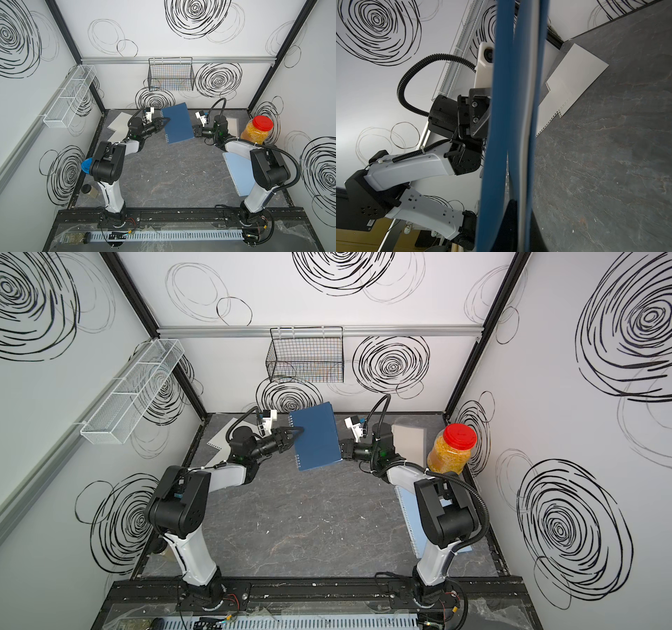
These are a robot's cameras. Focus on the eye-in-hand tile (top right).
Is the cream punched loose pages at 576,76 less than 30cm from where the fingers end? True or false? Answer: False.
